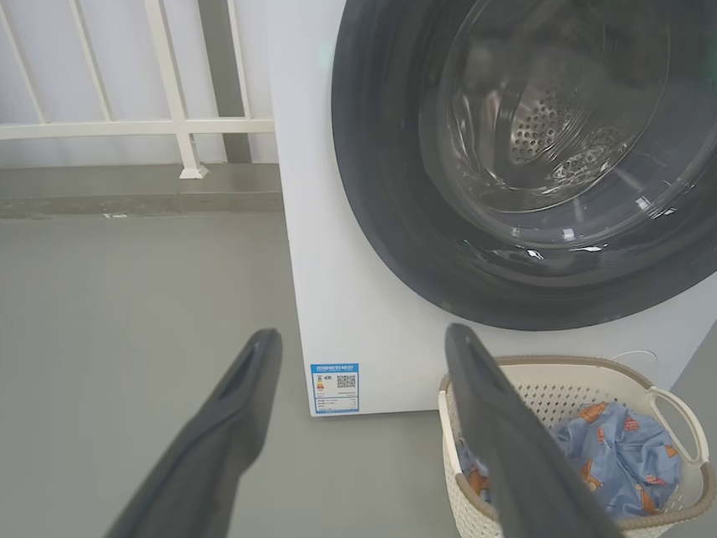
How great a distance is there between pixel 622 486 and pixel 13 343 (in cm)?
101.8

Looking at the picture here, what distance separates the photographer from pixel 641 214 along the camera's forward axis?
456mm

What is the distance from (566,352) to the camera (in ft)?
1.896

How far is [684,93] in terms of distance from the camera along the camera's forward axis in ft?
1.337

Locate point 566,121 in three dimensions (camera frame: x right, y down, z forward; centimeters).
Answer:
(22.4, -15.8, 43.9)

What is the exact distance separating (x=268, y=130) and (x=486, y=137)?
32.53 inches

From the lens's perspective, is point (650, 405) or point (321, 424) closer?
point (650, 405)

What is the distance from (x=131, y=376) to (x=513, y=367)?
24.57 inches

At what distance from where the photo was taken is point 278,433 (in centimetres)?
63.0

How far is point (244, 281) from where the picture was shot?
0.954 metres

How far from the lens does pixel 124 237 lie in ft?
3.738

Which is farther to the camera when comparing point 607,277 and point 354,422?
point 354,422

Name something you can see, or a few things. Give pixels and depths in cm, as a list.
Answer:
- white railing (46, 127): 109.7 cm

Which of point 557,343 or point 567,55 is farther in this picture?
point 557,343

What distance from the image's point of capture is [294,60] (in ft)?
1.170

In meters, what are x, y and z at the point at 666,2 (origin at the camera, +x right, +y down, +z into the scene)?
(0.280, -0.242, 0.358)

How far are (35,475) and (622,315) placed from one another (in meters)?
0.798

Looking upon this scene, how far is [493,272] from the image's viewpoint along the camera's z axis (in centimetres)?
45.3
